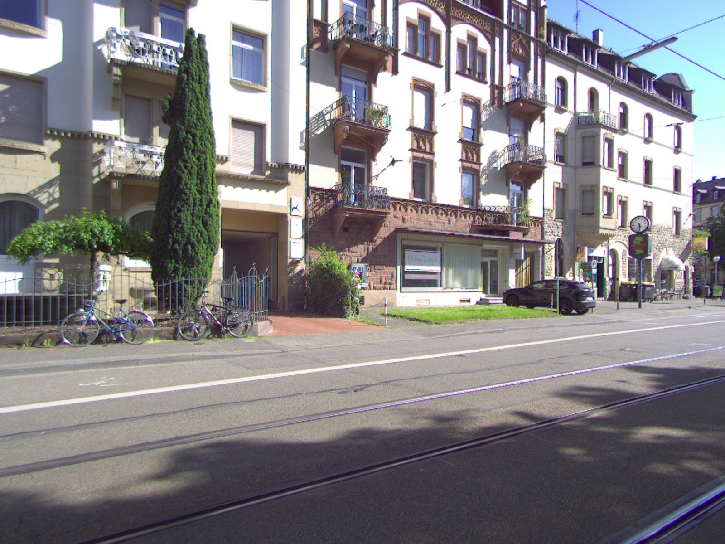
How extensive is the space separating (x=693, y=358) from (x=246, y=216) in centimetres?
1495

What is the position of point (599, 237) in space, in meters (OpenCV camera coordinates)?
(16.02, -2.26, 30.87)

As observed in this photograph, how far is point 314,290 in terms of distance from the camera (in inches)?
691

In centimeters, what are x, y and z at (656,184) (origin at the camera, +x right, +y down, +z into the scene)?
(2365, -677, 3684)

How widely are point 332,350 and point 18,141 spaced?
39.0 feet

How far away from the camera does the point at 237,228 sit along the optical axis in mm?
17992

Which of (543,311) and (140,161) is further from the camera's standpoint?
(543,311)

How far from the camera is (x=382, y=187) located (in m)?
21.1

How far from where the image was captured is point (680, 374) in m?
7.27

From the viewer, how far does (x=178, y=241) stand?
35.1 feet

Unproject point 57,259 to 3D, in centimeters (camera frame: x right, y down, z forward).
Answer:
(-977, -40, 1394)

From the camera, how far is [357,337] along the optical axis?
37.5 feet

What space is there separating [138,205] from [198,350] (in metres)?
8.61

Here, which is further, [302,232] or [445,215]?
[445,215]

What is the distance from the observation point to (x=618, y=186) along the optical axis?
1317 inches

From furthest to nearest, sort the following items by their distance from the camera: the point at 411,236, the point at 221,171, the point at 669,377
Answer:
1. the point at 411,236
2. the point at 221,171
3. the point at 669,377

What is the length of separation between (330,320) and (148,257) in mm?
5729

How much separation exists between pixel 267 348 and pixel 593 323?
40.0 feet

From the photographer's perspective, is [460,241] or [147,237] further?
[460,241]

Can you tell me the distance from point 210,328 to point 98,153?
310 inches

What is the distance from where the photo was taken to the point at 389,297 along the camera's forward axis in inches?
840

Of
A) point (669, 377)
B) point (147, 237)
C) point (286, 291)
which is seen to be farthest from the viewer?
point (286, 291)

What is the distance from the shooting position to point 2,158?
13.1 metres
